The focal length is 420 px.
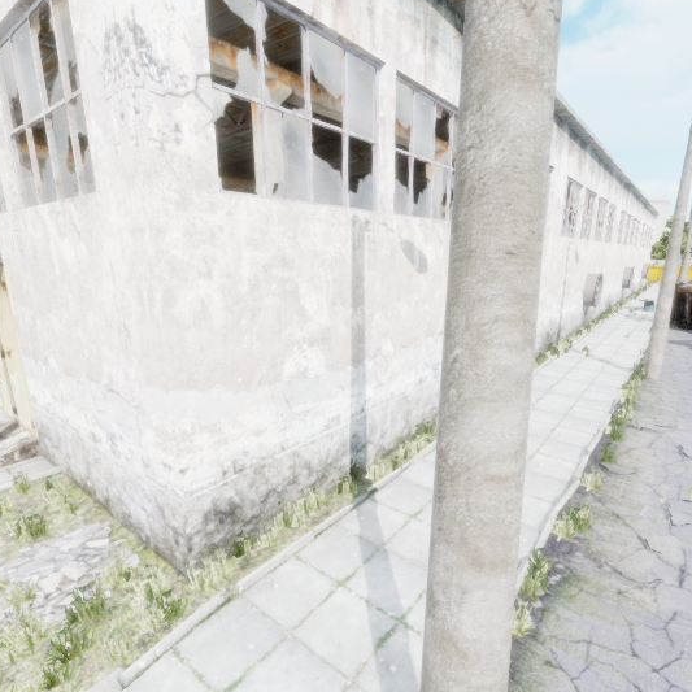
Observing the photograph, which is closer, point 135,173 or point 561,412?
point 135,173

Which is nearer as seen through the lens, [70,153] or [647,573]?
[647,573]

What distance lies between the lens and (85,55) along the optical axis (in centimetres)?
516

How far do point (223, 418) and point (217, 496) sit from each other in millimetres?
1175

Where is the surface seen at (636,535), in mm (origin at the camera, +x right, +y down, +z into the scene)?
(4904, 3198, 6711)

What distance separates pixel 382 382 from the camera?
29.9 feet

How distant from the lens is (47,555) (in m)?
6.62

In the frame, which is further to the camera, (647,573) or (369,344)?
(369,344)

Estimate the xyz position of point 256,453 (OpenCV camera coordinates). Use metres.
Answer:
(-1.41, 1.72, 6.58)

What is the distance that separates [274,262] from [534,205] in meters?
5.16

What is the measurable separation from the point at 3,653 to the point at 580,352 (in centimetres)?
2159

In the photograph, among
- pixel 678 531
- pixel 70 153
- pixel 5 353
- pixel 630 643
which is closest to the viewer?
pixel 630 643

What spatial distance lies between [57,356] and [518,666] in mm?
8747

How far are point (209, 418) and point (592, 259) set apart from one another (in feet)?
89.3

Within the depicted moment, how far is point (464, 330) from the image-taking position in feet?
5.79

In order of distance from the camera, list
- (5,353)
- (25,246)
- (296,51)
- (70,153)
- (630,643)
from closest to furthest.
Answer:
(630,643) < (25,246) < (5,353) < (296,51) < (70,153)

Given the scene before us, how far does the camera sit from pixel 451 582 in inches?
79.3

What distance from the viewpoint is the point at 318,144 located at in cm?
2120

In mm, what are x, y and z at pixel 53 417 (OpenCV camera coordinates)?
(-6036, 1497, 8796)

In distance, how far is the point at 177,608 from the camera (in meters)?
5.35

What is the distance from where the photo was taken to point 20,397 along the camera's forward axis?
1026cm

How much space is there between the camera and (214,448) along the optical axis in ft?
19.6

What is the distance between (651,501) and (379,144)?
8.62m
